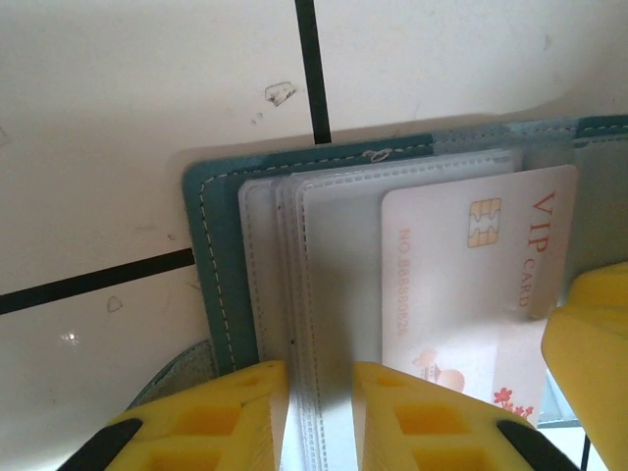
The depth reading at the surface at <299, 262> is eight centimetres.
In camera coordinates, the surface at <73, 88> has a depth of seven centimetres.
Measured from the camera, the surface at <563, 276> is eleven centimetres away.
